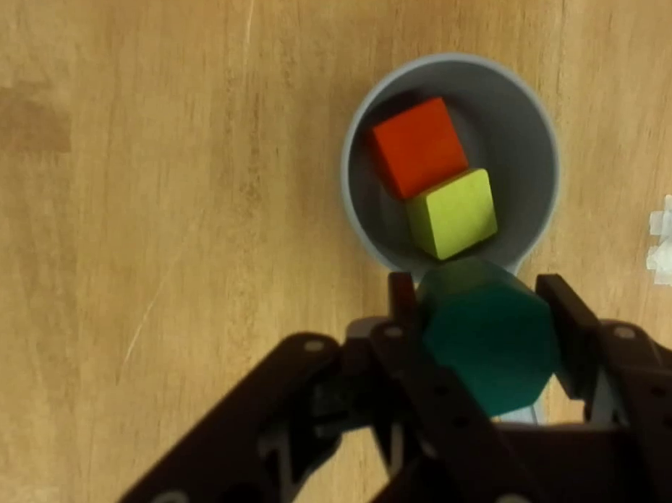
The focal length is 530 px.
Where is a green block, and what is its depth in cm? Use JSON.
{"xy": [491, 337], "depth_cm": 14.4}
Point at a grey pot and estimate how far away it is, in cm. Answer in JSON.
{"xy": [521, 149], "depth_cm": 22.5}
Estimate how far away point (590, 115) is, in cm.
27.0
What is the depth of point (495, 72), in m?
0.20
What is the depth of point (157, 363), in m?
0.24
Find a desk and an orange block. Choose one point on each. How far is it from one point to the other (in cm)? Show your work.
Desk: at (131, 271), depth ≈ 23.3 cm
Orange block: at (419, 147), depth ≈ 22.0 cm
Offset across the image ≈ 13.6 cm
Depth offset = 23.3 - 22.0 = 1.3 cm
Total distance = sqrt(offset across the image^2 + depth offset^2) = sqrt(13.6^2 + 1.3^2) = 13.7 cm
